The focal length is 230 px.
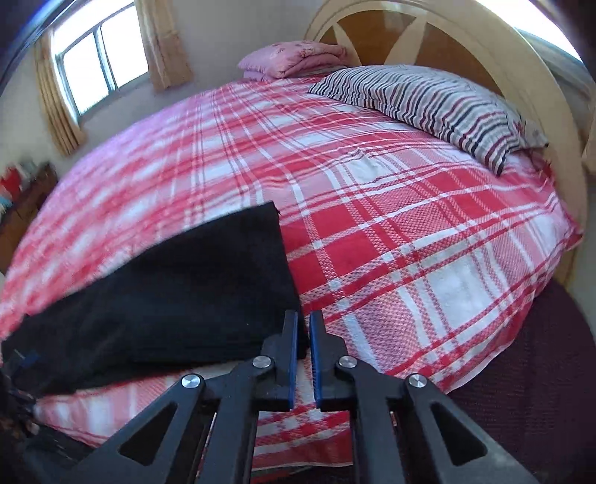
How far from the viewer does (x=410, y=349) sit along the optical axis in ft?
0.362

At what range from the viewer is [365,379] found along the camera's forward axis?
68 mm

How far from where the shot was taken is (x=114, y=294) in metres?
0.173

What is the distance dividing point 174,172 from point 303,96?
1.471 feet

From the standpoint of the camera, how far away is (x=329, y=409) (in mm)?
64

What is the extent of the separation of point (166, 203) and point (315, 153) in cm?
24.0

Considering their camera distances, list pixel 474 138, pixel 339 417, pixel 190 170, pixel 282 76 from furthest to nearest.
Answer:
pixel 282 76 → pixel 190 170 → pixel 474 138 → pixel 339 417

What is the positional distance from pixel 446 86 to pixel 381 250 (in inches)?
17.34

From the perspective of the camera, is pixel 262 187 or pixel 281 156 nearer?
pixel 262 187

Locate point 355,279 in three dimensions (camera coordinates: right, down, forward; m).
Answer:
(0.036, 0.015, 0.144)

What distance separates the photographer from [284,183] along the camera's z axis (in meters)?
0.247

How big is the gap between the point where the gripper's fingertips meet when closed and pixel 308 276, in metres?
0.035

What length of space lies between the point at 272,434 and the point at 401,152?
31.1 cm

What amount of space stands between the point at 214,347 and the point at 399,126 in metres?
0.464

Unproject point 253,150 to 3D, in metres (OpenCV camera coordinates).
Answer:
(-0.084, -0.192, 0.377)

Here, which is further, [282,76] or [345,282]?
[282,76]

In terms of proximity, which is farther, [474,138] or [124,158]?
[124,158]

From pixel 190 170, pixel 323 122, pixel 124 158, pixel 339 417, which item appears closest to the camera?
pixel 339 417

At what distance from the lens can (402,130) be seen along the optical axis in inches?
13.42

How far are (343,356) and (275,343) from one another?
30 mm

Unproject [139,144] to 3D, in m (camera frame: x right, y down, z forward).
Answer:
(-0.597, -0.416, 0.616)

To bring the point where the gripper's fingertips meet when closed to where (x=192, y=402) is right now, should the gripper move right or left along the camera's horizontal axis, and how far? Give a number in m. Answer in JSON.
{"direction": "left", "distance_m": 0.034}

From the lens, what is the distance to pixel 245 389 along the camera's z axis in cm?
6.2

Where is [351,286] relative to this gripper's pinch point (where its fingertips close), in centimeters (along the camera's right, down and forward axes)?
(3.1, -1.7, 1.3)

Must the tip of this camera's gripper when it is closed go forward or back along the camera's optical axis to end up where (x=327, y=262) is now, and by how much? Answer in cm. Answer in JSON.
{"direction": "forward", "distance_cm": 2.9}

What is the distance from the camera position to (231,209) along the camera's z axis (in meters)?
0.235

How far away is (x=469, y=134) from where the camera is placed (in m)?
0.245
